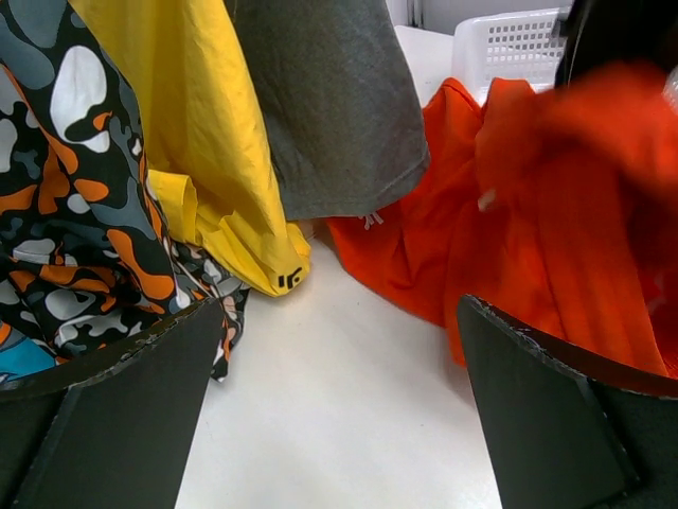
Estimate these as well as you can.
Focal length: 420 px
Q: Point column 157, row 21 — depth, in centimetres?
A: About 30.9cm from the camera.
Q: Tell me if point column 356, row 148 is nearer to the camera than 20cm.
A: no
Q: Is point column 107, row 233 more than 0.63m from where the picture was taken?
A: no
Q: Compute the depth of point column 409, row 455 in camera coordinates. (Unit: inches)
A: That's 13.6in.
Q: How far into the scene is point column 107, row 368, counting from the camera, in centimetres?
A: Around 8.4cm.
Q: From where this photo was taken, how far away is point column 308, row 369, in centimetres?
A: Estimated at 41.1cm.
